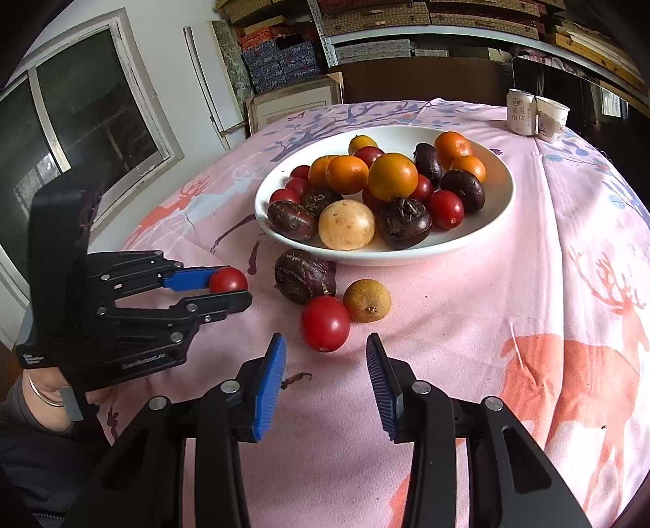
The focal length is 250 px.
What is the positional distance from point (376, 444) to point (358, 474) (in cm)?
1.8

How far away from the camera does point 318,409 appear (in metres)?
0.117

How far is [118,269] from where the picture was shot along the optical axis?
0.457 feet

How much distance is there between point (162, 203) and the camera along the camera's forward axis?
41.6 cm

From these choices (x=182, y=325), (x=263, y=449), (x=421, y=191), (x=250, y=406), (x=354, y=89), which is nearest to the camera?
(x=250, y=406)

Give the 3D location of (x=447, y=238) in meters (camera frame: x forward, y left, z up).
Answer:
(0.171, -0.091, 0.020)

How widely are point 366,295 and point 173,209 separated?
399mm

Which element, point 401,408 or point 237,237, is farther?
point 237,237

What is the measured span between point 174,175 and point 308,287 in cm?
137.8

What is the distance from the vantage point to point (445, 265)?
0.169 metres

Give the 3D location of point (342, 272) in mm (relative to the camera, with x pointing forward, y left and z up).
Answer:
(188, -13, -7)

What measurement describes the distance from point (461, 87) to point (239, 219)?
117.9cm

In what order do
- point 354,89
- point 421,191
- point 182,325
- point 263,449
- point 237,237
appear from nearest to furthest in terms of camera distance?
point 263,449 → point 182,325 → point 421,191 → point 237,237 → point 354,89

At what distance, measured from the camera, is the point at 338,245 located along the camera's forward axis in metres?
0.181

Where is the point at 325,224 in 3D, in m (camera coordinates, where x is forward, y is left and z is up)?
(0.180, 0.000, 0.028)

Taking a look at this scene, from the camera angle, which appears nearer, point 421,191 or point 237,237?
point 421,191

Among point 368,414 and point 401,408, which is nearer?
point 401,408

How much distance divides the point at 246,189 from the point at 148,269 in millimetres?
225

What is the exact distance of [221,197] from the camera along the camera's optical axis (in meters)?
0.359

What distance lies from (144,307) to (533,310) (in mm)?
345

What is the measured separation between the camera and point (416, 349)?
0.129 meters

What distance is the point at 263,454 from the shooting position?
0.334 ft

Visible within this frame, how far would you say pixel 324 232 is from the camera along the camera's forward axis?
181 mm
